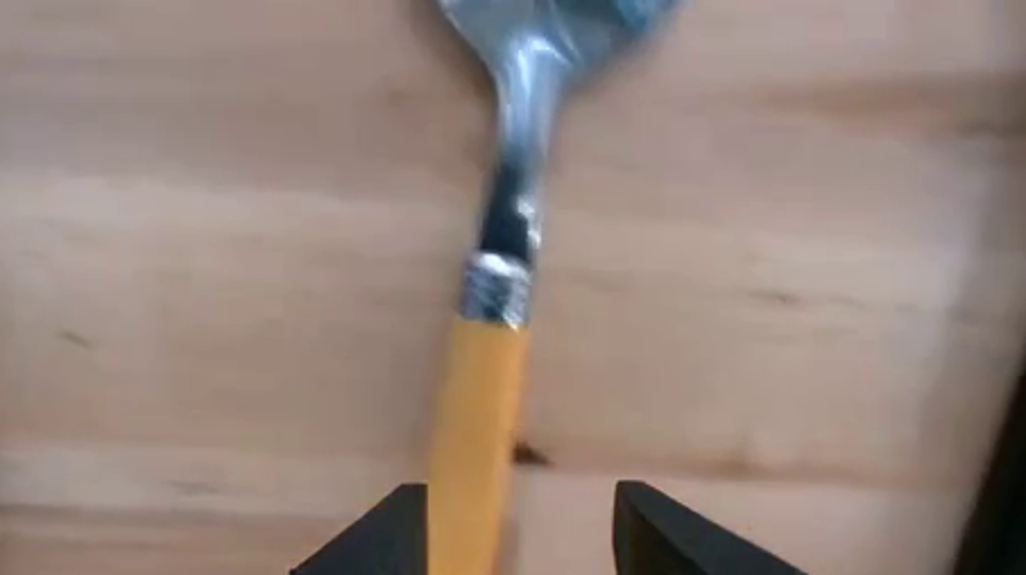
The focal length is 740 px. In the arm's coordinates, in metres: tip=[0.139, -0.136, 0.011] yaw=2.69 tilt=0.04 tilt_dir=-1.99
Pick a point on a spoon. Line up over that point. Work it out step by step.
Spoon: pixel (549, 26)
Going straight down, the gripper lands at: (517, 446)
Offset right in the picture ≈ 0.002 m
Offset up in the picture ≈ 0.069 m
Picture right, in the arm's axes = (cos(yaw), sin(yaw)) = (cos(2.69), sin(2.69)) = (-0.900, 0.436)
Picture up, in the arm's axes = (-sin(yaw), cos(yaw)) = (-0.436, -0.900)
Move = offset right × picture right + offset up × picture up = 0.002 × (-0.900, 0.436) + 0.069 × (-0.436, -0.900) = (-0.032, -0.061) m
Goal = tip + move = (0.139, -0.136) + (-0.032, -0.061) = (0.107, -0.197) m
Distance to move = √((-0.032)² + (-0.061)²) = 0.069 m
Lined up to begin with (within 0.02 m)? 0.069 ≥ 0.02, so no
